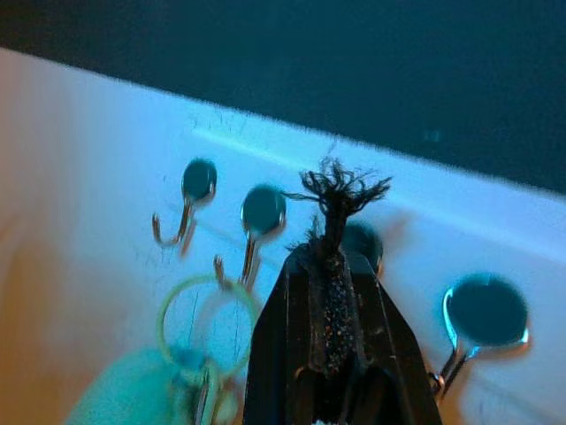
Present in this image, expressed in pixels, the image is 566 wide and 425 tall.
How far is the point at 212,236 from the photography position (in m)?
0.176

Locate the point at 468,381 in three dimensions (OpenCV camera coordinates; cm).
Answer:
(5.7, 5.3, 11.0)

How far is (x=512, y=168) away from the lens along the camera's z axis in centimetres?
12.4

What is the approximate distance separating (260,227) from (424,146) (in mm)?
76

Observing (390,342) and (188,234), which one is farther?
(188,234)

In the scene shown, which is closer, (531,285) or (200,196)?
(531,285)

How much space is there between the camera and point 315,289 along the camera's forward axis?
0.264ft

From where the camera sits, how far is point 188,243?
0.184 meters

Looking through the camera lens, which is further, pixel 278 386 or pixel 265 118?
pixel 265 118

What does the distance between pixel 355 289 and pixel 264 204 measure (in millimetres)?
87

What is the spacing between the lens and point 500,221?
118mm

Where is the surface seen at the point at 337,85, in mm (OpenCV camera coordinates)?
(26, -58, 169)

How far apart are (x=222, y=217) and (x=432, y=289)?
0.099 m

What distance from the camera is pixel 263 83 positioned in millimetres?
190

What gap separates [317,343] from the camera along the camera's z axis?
2.77 inches

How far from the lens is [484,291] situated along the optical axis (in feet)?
0.371

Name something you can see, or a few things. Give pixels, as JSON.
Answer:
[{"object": "frayed black cord", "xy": [336, 199]}]
